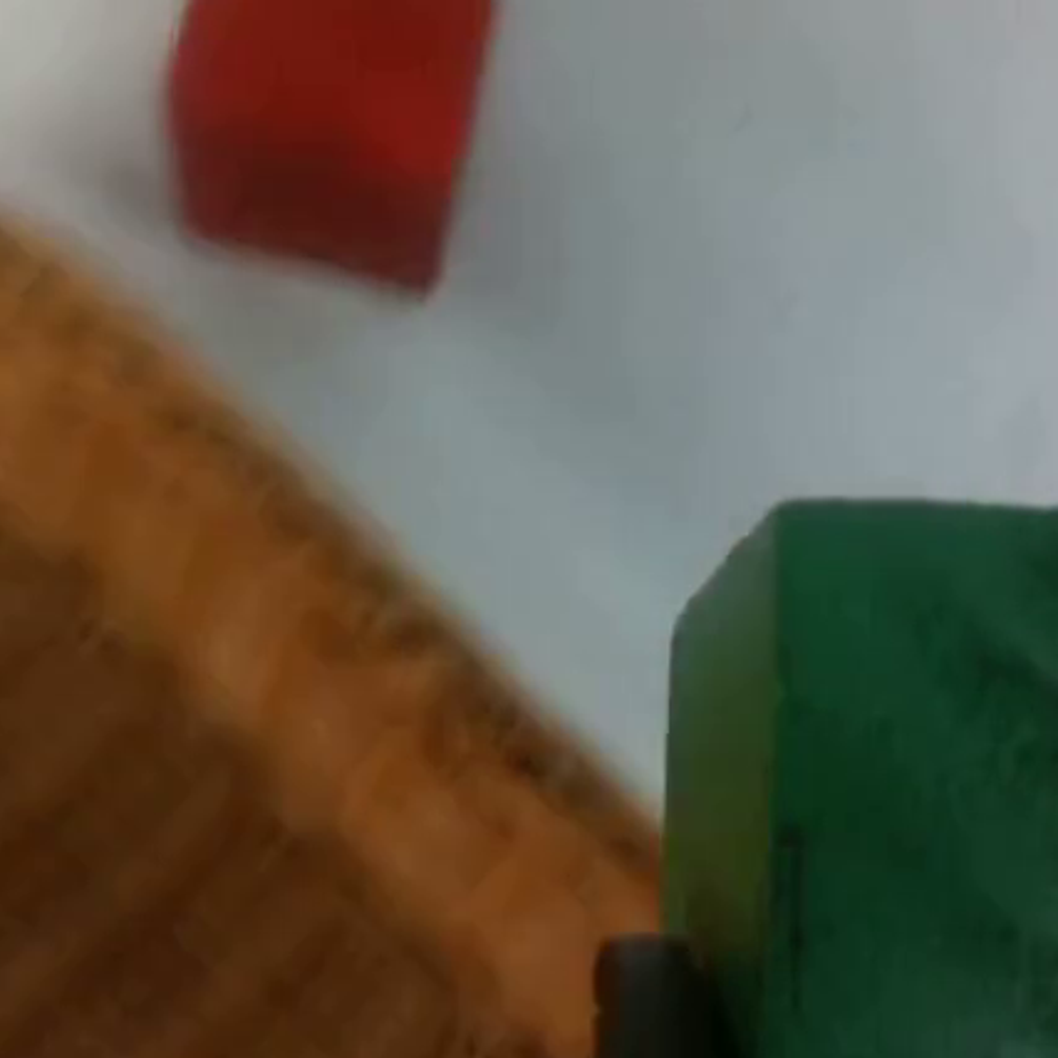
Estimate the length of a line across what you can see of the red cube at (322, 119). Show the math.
Actual size ≈ 4.8 cm
Edges: (172, 91), (467, 147)
Apparent size = √((467 − 172)² + (147 − 91)²) = 300 px
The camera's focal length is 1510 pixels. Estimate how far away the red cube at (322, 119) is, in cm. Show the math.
Distance = focal length × actual size / apparent size = 1510 × 4.8 / 300 = 24.2 cm
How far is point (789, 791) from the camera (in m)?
0.092
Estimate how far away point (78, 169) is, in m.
0.294
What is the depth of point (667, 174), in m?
0.302
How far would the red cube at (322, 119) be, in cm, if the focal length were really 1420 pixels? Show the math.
Distance = focal length × actual size / apparent size = 1420 × 4.8 / 300 = 22.7 cm
